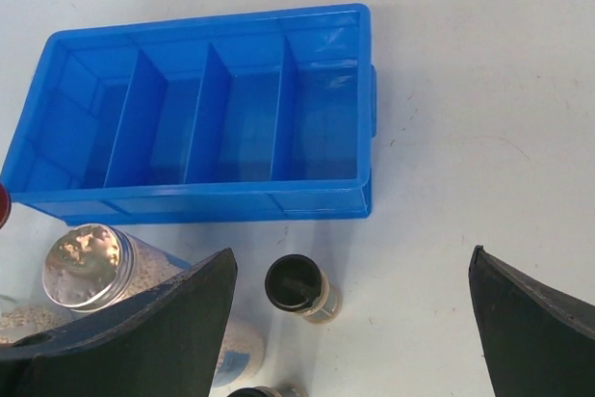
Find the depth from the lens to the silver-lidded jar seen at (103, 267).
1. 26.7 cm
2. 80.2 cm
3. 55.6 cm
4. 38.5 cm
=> 1
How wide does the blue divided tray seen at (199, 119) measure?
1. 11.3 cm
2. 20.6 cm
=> 2
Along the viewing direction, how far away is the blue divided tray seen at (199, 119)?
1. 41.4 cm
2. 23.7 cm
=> 1
